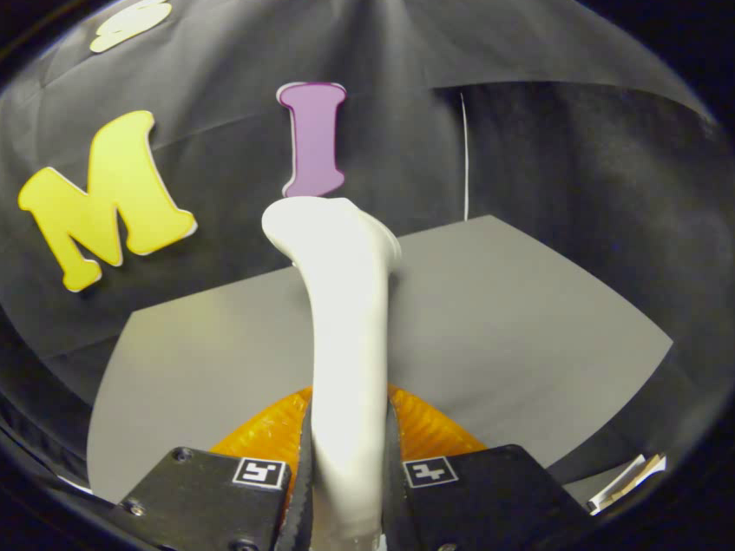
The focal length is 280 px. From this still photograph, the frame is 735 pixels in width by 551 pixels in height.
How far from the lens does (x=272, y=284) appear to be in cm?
28.1

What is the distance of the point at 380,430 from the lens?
0.330 ft

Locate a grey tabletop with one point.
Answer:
[527,324]

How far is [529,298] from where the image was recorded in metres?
0.21

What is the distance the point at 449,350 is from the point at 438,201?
56.2 centimetres

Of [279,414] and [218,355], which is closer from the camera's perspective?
[279,414]

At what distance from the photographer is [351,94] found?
469 mm

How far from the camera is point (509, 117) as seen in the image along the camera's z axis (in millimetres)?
391

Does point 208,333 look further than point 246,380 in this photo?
Yes

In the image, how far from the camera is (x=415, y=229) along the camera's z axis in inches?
27.34

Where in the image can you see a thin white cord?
(466, 152)

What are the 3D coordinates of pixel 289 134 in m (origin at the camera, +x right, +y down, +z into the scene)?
(-0.149, -0.319, 0.467)

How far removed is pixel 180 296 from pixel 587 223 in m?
0.78

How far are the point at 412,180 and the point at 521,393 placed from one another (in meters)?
0.59

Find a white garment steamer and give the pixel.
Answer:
[345,324]

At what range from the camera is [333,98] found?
1.516 ft

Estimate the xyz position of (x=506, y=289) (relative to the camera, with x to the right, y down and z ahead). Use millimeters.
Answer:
(121, 14, 222)

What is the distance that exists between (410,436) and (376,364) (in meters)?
0.04

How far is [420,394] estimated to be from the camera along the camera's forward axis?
14.9cm

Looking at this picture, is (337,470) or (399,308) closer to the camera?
(337,470)
